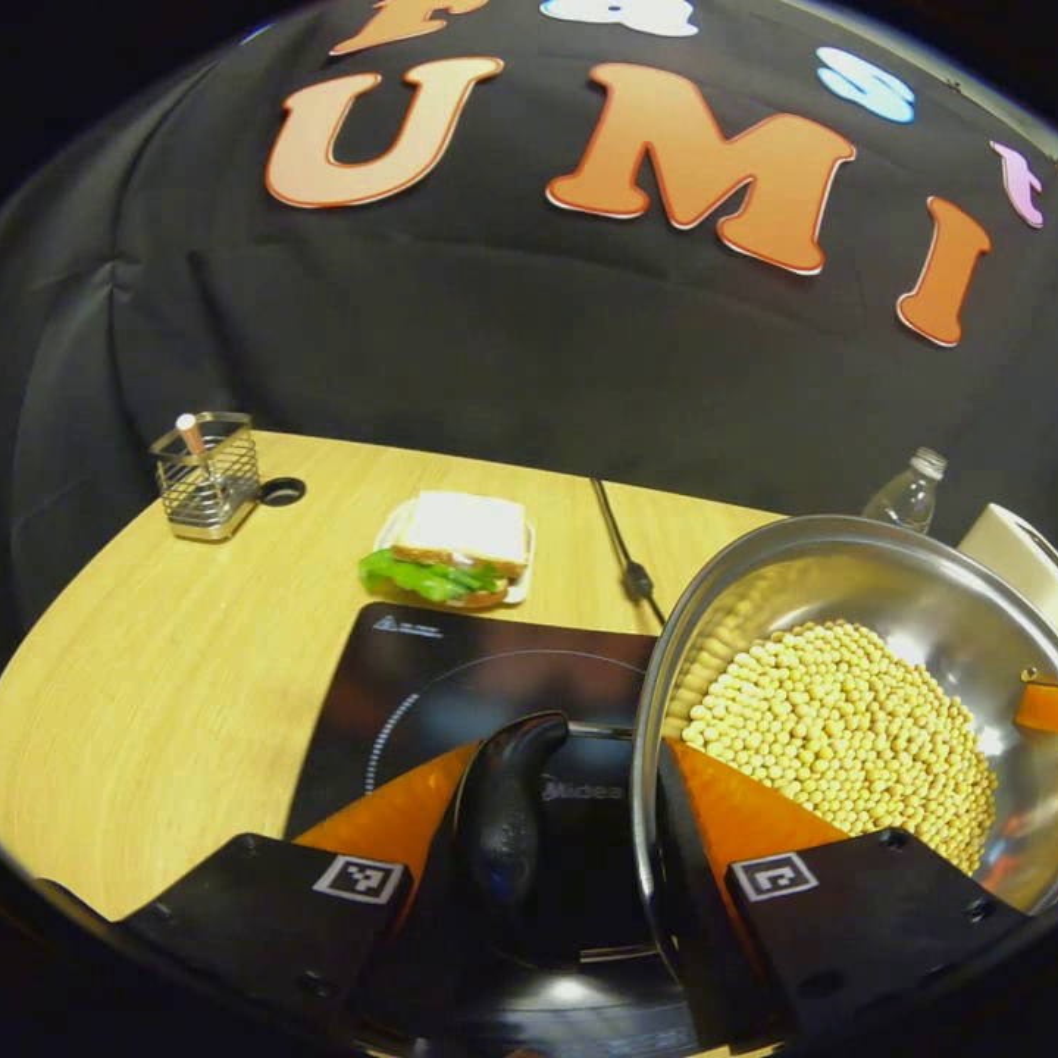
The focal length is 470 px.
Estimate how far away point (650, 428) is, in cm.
62.3
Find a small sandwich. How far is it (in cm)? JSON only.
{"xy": [453, 560], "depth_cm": 37.0}
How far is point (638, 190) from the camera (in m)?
0.389
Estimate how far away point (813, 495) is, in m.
0.689
